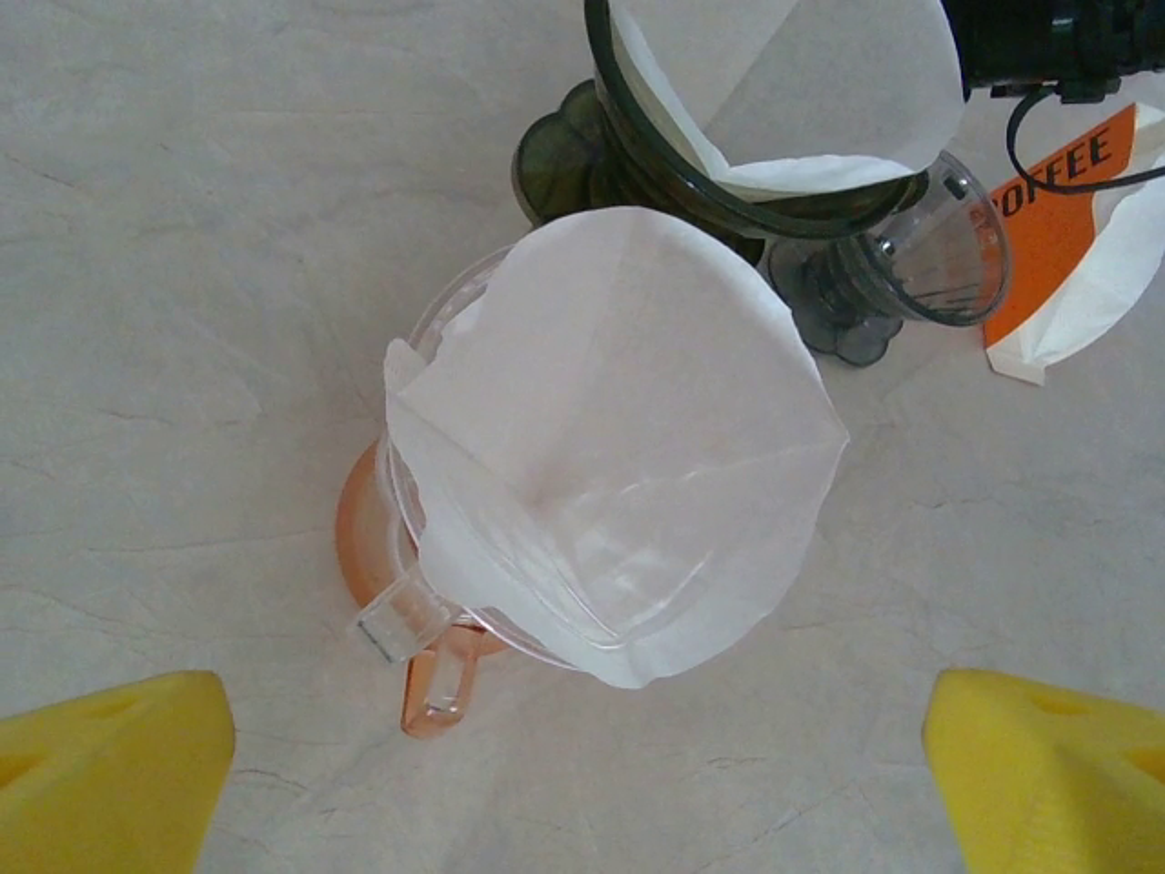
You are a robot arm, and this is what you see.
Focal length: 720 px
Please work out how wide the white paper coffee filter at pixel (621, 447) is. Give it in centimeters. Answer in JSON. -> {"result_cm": 9.0}
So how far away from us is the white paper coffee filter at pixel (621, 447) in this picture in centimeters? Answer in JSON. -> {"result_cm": 19.7}
